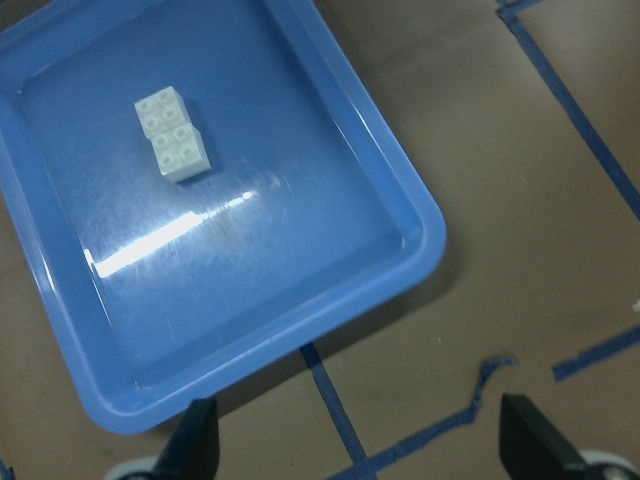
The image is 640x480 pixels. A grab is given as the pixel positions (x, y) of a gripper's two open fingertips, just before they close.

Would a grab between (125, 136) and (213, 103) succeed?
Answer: Yes

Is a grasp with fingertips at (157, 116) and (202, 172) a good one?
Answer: No

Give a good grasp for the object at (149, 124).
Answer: [[144, 154], [210, 121]]

